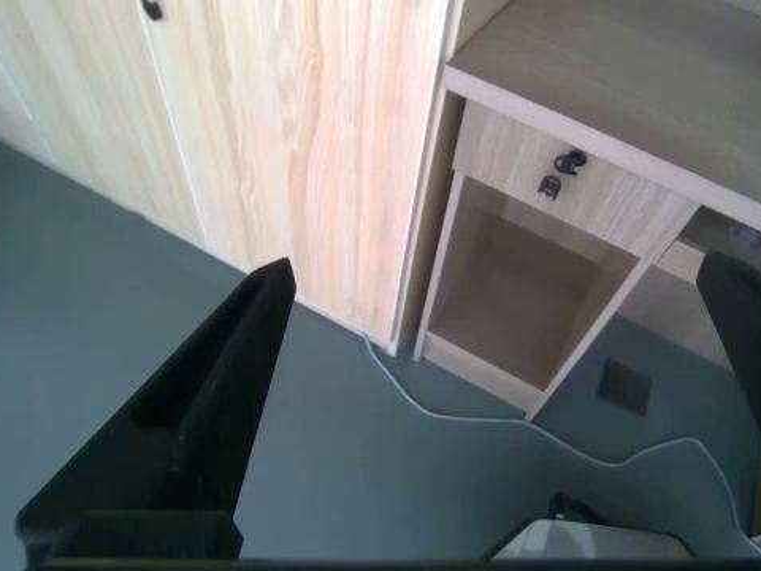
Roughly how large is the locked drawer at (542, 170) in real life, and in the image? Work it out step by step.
Real size ≈ 28.7 cm
Edges: (461, 132), (677, 234)
Size in pixels = √((677 − 461)² + (234 − 132)²) = 239 px
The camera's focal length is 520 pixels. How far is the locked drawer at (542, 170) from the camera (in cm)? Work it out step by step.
Distance from the camera = focal length × real size ÷ size in pixels = 520 × 28.7 ÷ 239 = 62.4 cm
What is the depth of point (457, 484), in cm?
101.9
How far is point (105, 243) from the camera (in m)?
1.223
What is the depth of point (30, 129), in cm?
110.2
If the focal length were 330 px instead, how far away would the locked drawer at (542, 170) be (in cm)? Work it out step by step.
Distance from the camera = focal length × real size ÷ size in pixels = 330 × 28.7 ÷ 239 = 39.6 cm
